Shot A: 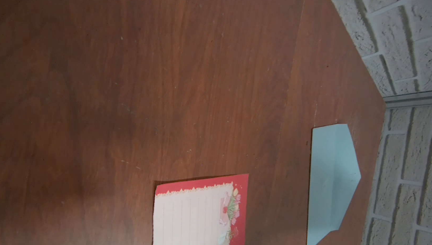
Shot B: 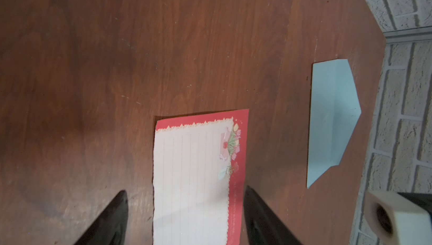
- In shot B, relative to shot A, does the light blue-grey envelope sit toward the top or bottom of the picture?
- top
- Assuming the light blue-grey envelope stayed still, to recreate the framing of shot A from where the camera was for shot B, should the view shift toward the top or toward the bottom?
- toward the top
